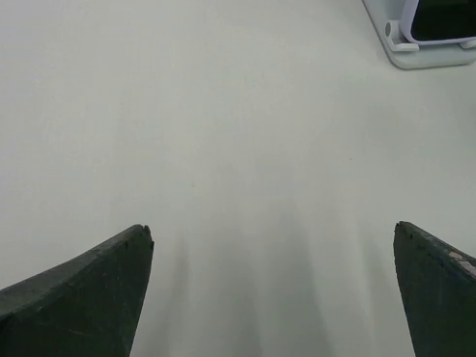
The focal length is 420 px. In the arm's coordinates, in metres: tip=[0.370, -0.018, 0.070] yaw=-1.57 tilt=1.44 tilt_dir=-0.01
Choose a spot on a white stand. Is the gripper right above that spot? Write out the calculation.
White stand: at (403, 45)
Spot straight below the gripper: (267, 286)
Offset right in the picture ≈ 0.086 m
Offset up in the picture ≈ 0.154 m
Picture right, in the arm's axes = (cos(yaw), sin(yaw)) = (cos(-1.57), sin(-1.57)) = (0.001, -1.000)
Picture up, in the arm's axes = (-sin(yaw), cos(yaw)) = (1.000, 0.001)
Move = offset right × picture right + offset up × picture up = 0.086 × (0.001, -1.000) + 0.154 × (1.000, 0.001) = (0.154, -0.086) m
Goal = tip + move = (0.370, -0.018) + (0.154, -0.086) = (0.524, -0.104) m
Length of the move = √(0.154² + (-0.086)²) = 0.176 m
Lined up (within 0.02 m)? 0.176 ≥ 0.02, so no
